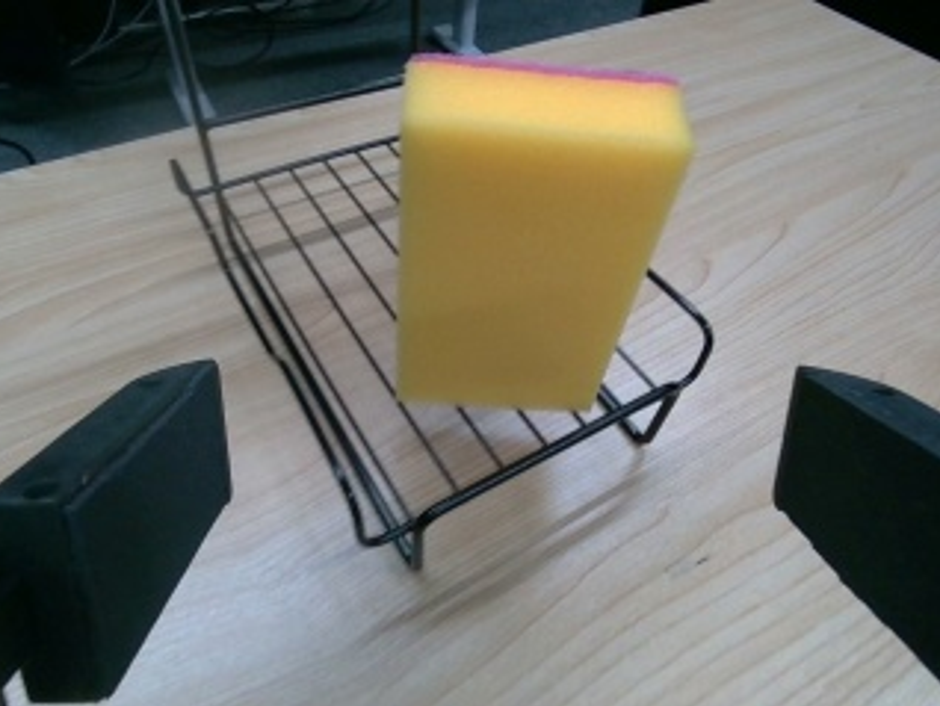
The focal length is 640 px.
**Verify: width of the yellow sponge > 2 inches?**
Yep

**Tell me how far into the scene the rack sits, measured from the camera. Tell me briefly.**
13.3 inches, roughly.

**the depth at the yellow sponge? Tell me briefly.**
Looks like 5.9 inches.

